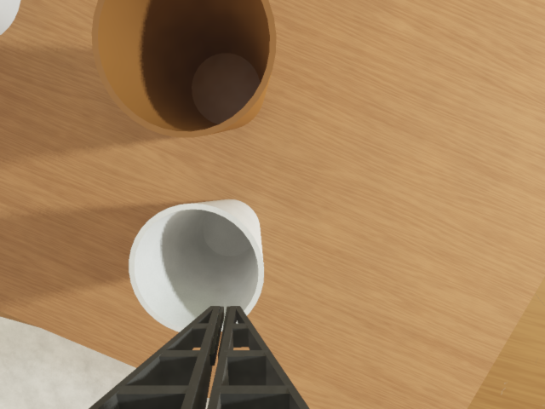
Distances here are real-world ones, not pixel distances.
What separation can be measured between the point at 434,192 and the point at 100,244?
0.948ft

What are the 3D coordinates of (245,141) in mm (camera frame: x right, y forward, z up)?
(-22, 269, 52)

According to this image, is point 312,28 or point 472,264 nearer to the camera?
point 312,28

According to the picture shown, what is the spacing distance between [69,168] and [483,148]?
0.343 m

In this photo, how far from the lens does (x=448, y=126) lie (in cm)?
25.9

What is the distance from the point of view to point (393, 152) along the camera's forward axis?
264 millimetres

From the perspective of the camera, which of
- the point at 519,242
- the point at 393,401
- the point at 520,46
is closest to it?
the point at 520,46

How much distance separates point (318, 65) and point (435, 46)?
9.1 cm

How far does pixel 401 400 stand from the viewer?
0.967ft

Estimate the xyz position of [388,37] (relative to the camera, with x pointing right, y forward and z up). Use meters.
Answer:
(0.090, 0.252, 0.129)

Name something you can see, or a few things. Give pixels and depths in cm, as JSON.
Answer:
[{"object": "cup", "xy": [197, 261], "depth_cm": 25.0}]

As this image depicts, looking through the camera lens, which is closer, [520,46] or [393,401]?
[520,46]

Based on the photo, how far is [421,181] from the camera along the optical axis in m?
0.267

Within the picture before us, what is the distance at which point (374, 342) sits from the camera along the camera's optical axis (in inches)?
11.35

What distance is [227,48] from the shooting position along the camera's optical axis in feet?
0.814

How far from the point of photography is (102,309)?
11.65 inches

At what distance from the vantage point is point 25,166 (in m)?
0.280

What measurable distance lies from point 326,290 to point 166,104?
19.5cm
